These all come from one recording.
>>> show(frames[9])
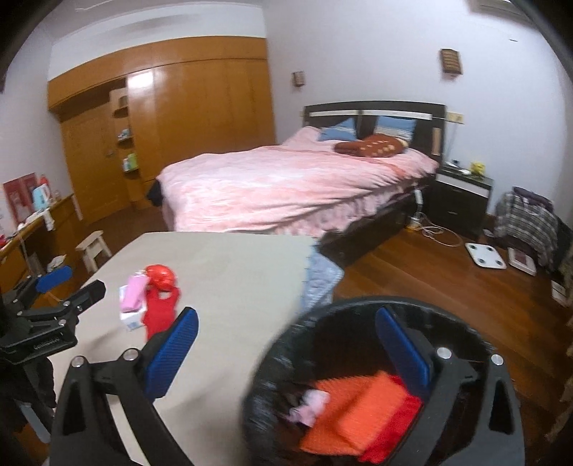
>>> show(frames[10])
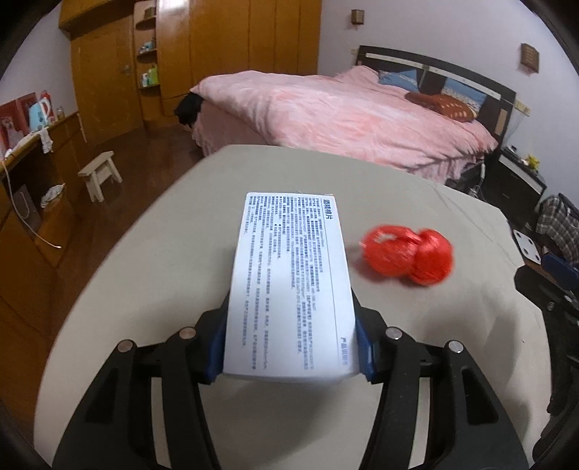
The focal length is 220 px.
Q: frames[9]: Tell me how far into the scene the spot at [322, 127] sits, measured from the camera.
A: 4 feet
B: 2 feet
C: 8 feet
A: C: 8 feet
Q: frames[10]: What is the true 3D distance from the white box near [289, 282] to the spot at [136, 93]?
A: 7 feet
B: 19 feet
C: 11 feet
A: C: 11 feet
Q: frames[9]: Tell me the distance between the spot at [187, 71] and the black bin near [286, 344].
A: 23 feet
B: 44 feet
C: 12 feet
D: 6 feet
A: C: 12 feet
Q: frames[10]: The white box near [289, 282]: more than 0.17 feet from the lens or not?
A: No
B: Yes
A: B: Yes
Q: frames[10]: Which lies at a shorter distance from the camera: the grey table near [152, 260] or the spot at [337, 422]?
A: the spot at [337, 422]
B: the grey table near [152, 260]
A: A: the spot at [337, 422]
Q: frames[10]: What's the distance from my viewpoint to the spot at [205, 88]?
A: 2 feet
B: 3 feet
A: B: 3 feet
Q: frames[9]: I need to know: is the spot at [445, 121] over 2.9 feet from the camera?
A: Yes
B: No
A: A: Yes
